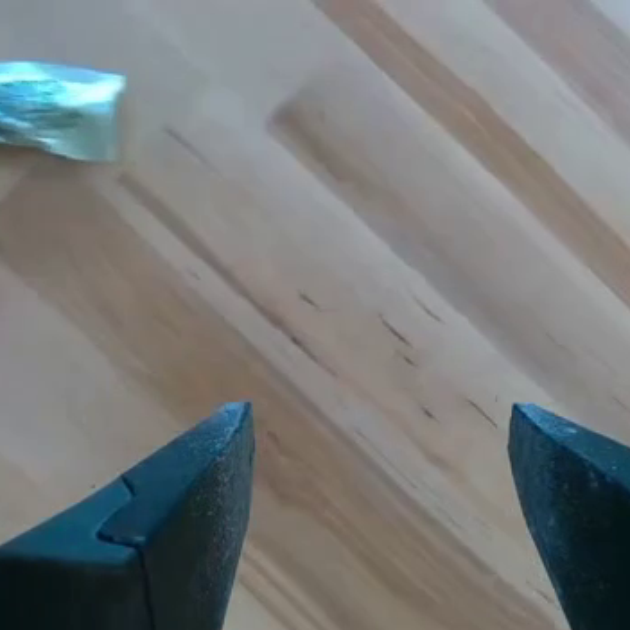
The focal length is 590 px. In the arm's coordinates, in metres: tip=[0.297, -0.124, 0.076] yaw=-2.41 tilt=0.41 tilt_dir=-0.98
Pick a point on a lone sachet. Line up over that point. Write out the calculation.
Lone sachet: pixel (22, 108)
Spot straight below the gripper: (348, 392)
Offset right in the picture ~ -0.104 m
Offset up in the picture ~ 0.091 m
Picture right, in the arm's axes = (cos(yaw), sin(yaw)) = (cos(-2.41), sin(-2.41)) = (-0.744, -0.668)
Picture up, in the arm's axes = (-sin(yaw), cos(yaw)) = (0.668, -0.744)
Move = offset right * picture right + offset up * picture up = -0.104 * (-0.744, -0.668) + 0.091 * (0.668, -0.744) = (0.138, 0.002) m
New position = tip + move = (0.297, -0.124) + (0.138, 0.002) = (0.435, -0.122) m
Distance to move = sqrt(0.138**2 + 0.002**2) = 0.138 m
Lined up already (within 0.02 m)? 0.138 >= 0.02, so no
